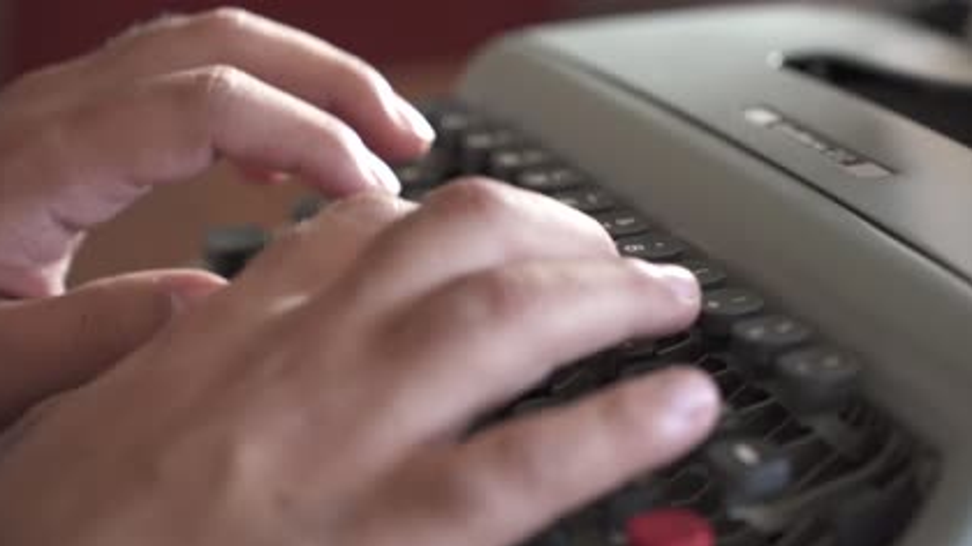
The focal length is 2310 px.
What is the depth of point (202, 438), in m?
0.351
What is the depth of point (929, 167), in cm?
44.6
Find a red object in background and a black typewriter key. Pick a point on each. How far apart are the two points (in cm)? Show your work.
Red object in background: pixel (669, 544), depth ≈ 35.1 cm
Black typewriter key: pixel (748, 470), depth ≈ 35.9 cm
Offset in the image plane ≈ 1.7 cm
Depth offset = 35.9 − 35.1 = 0.8 cm
Straight-line distance = √(offset in the image plane² + depth offset²) = √(1.7² + 0.8²) = 1.9 cm
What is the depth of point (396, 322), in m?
0.355
